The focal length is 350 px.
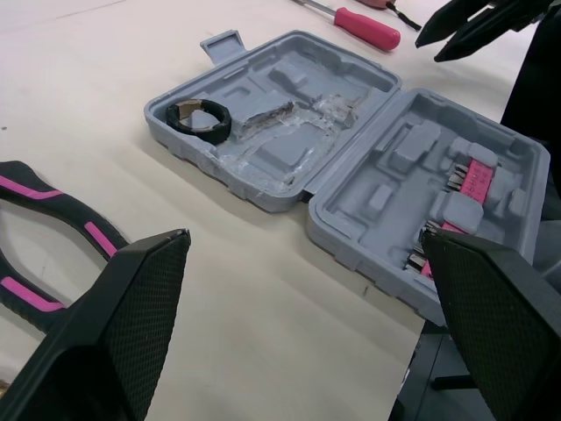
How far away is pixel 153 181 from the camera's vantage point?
0.21 m

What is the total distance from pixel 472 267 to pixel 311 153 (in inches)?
6.93

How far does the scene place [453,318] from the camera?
0.279 feet

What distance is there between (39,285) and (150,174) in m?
0.09

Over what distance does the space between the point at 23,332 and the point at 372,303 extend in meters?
0.16

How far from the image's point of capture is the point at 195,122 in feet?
0.78

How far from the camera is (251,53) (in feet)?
0.95

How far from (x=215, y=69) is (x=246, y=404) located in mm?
228

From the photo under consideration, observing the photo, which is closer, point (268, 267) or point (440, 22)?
point (268, 267)

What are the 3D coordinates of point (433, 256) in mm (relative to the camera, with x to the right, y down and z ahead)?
(44, 12, 95)

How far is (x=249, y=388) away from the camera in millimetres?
146

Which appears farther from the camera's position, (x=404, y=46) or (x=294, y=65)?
(x=404, y=46)

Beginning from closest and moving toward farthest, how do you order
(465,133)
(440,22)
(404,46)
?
1. (465,133)
2. (440,22)
3. (404,46)

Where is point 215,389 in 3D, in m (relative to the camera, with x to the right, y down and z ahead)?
(-0.026, 0.075, 0.144)

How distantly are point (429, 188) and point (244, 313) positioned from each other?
15.2 cm

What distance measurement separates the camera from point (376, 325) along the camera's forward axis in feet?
0.56

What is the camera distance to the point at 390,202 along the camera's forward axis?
0.717 feet

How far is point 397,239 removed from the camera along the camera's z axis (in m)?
0.20

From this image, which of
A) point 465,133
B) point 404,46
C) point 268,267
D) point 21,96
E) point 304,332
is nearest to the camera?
point 304,332

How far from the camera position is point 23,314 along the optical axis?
14.6 centimetres

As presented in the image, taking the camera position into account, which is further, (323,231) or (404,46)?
(404,46)

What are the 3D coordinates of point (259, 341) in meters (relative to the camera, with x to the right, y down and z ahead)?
(-0.008, 0.060, 0.159)

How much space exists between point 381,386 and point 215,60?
0.25 metres
